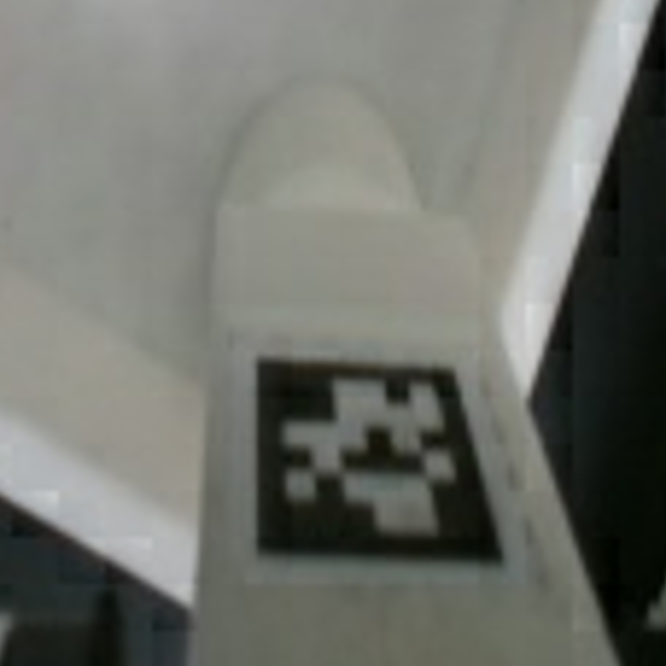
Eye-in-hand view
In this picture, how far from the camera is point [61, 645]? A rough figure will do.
8 cm.
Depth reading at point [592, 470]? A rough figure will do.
16 cm.
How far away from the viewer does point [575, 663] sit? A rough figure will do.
7 cm.
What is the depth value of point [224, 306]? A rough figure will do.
10 cm.
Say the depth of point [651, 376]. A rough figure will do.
16 cm.
